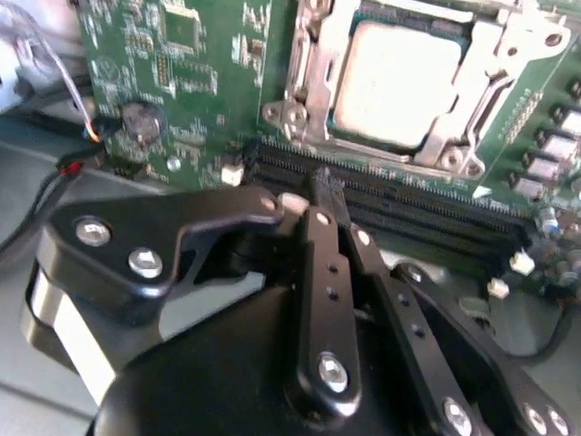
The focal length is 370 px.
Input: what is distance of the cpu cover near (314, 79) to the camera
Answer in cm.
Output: 14.8 cm
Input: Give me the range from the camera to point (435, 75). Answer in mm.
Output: 134 mm
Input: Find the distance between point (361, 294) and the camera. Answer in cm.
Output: 10.4 cm
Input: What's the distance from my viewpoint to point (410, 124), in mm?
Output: 148 mm
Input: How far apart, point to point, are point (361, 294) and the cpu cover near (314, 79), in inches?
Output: 3.5 in
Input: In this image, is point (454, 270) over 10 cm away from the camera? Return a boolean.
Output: True
